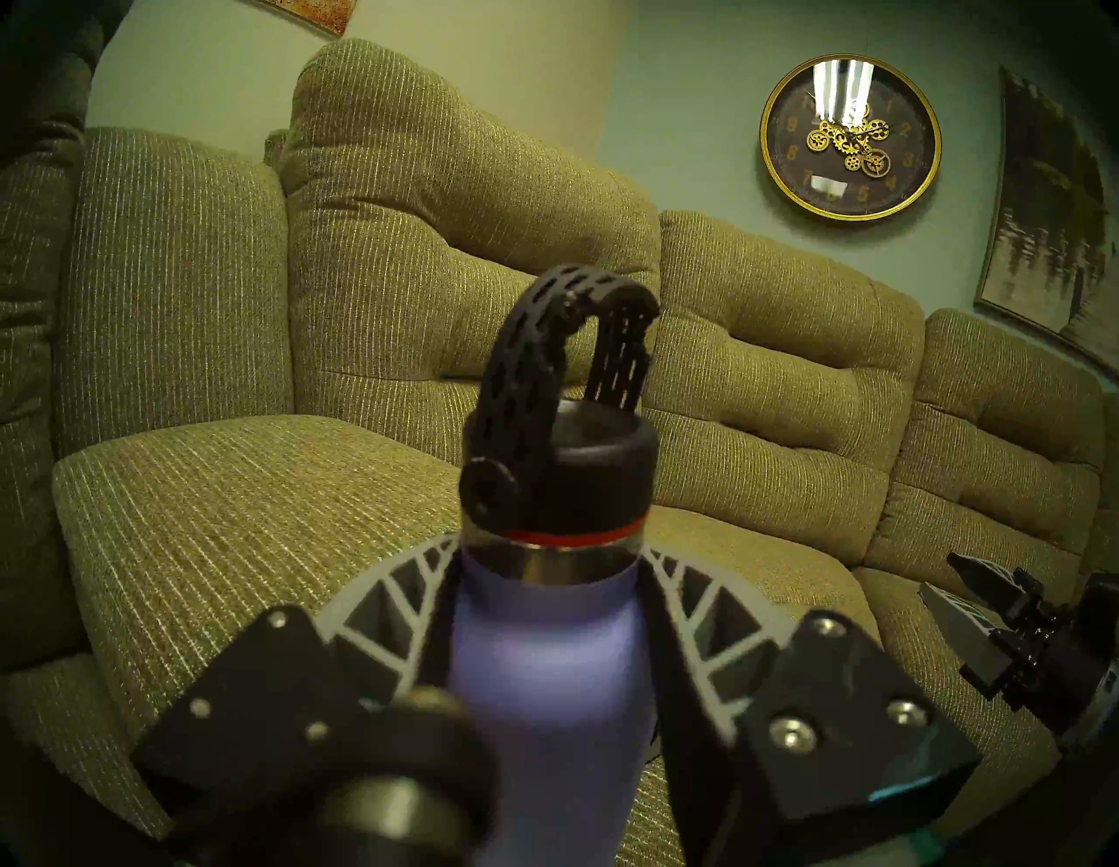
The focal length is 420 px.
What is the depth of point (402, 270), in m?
0.532
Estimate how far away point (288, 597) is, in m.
0.198
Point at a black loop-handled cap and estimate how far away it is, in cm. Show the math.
Location: (557, 468)
Edges: (552, 534), (576, 265)
Span in pixels = sqrt((576 - 552)^2 + (534 - 265)^2) = 270 px
Real span: about 6.0 cm
Depth = focal length * real span / span in pixels = 420 * 6.0 / 270 = 9.3 cm
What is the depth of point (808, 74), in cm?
116.1
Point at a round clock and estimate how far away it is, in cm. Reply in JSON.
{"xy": [849, 130], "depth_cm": 115.0}
